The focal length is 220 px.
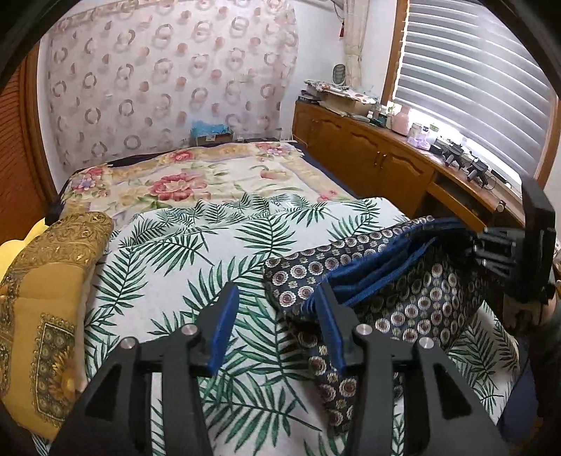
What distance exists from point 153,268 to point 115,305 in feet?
0.223

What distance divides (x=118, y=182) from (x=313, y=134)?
1.640 meters

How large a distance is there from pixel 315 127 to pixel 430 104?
106.7cm

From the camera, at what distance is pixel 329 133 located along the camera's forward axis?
1.656m

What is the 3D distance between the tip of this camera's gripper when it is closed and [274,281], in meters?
0.084

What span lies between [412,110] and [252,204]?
151.7 centimetres

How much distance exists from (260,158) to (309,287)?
106.5 cm

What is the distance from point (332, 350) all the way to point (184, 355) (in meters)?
0.057

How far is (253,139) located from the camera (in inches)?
70.26

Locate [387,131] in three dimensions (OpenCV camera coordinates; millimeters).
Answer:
(802, -750, 1321)

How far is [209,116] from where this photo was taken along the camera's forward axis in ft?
5.288

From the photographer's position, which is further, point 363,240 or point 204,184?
point 204,184

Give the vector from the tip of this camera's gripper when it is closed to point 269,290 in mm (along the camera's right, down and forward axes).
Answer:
(-10, 25, 90)

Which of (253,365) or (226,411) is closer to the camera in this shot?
(226,411)

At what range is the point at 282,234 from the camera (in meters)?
0.299

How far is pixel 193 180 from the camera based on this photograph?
3.006 feet

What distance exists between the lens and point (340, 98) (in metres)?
1.429

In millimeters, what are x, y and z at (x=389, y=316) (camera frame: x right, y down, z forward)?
(105, 79, 176)

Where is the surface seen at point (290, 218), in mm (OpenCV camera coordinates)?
(18, -22, 326)

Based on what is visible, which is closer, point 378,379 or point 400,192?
point 378,379

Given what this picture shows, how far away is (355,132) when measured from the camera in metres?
1.409

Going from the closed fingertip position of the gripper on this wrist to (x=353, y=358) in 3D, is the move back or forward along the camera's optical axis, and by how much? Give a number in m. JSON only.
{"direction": "back", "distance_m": 0.066}

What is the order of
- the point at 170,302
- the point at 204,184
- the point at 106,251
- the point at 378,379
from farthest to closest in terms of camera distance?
the point at 204,184 → the point at 106,251 → the point at 170,302 → the point at 378,379

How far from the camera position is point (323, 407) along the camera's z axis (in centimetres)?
13.8

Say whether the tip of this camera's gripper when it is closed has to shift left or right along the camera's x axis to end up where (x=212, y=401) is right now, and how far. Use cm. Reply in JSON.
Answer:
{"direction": "left", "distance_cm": 5.5}

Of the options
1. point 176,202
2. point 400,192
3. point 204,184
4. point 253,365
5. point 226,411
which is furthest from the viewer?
point 400,192

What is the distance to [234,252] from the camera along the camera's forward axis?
26.4 centimetres
